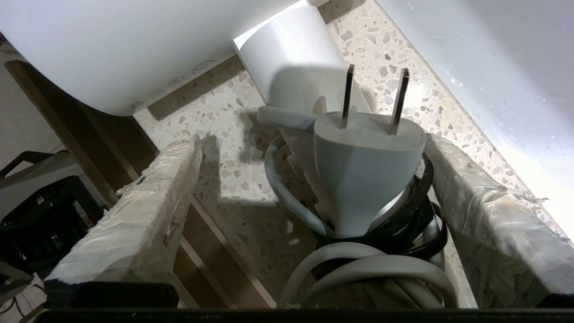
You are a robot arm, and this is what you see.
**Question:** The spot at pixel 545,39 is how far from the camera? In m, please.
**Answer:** 0.235 m.

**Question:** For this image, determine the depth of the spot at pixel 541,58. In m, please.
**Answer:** 0.235 m.

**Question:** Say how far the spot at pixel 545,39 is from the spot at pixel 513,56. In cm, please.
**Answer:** 2.7 cm.

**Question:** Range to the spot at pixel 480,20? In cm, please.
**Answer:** 24.0 cm.

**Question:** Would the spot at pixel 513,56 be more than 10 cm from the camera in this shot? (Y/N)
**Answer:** Y.

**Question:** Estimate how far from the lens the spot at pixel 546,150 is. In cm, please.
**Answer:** 22.6 cm.

